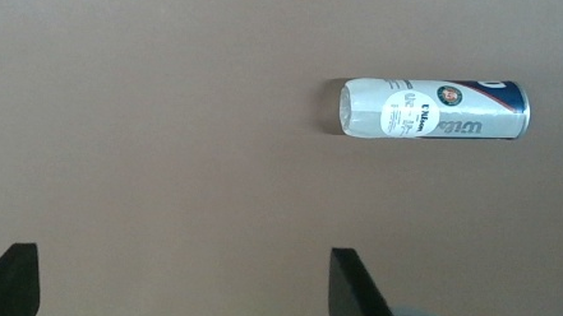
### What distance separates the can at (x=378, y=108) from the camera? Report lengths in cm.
About 59.0 centimeters

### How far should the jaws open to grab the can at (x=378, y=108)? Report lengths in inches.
About 2.8 inches

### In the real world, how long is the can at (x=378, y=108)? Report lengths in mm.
About 222 millimeters

